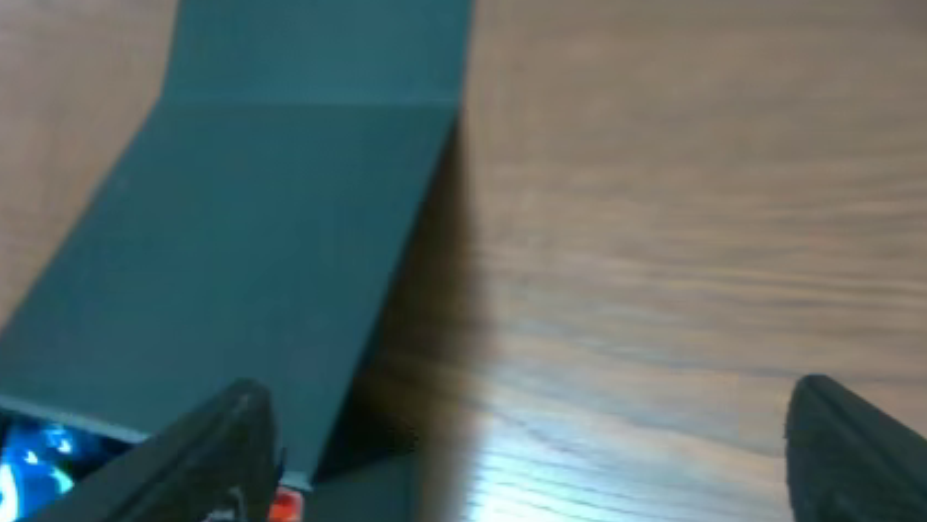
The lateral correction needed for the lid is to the left.
